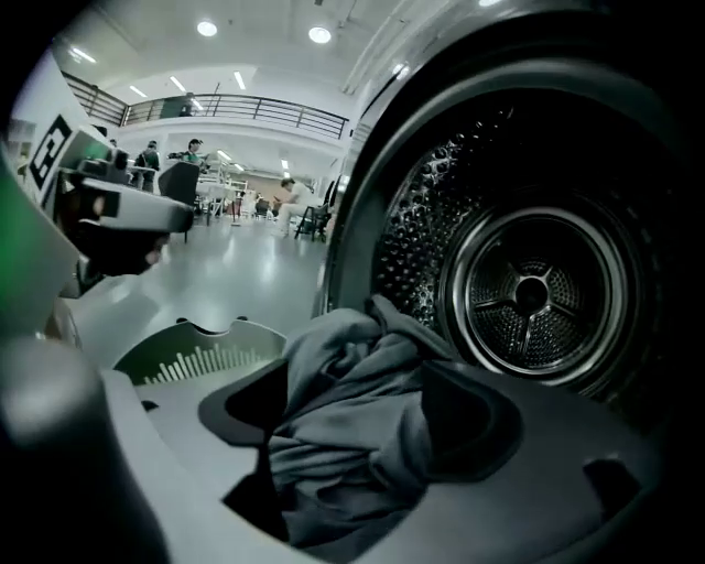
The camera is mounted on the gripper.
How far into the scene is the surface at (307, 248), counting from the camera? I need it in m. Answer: 2.499 m.
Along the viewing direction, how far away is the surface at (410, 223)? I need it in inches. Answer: 16.8 in.
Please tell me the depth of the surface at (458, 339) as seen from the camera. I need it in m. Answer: 0.483 m.
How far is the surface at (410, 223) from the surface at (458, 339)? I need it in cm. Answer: 41.3 cm.
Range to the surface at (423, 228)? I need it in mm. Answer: 450 mm.
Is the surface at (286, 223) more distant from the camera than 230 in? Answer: No.
